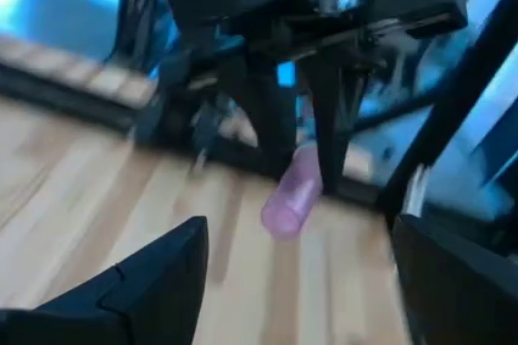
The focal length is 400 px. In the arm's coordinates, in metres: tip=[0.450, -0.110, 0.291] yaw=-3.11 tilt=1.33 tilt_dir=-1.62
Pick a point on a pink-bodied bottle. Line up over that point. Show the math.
Pink-bodied bottle: at (291, 201)
Going straight down, the gripper lands: below the picture
Offset right in the picture ≈ 0.017 m
Offset up in the picture ≈ 0.071 m
Picture right, in the arm's axes = (cos(yaw), sin(yaw)) = (cos(-3.11), sin(-3.11)) = (-1.000, -0.032)
Picture up, in the arm's axes = (-sin(yaw), cos(yaw)) = (0.032, -1.000)
Move = offset right × picture right + offset up × picture up = 0.017 × (-1.000, -0.032) + 0.071 × (0.032, -1.000) = (-0.015, -0.072) m
Goal = tip + move = (0.450, -0.110) + (-0.015, -0.072) = (0.435, -0.182) m
Length of the move = √((-0.015)² + (-0.072)²) = 0.074 m
Lined up before the move (within 0.02 m)? 0.074 ≥ 0.02, so no
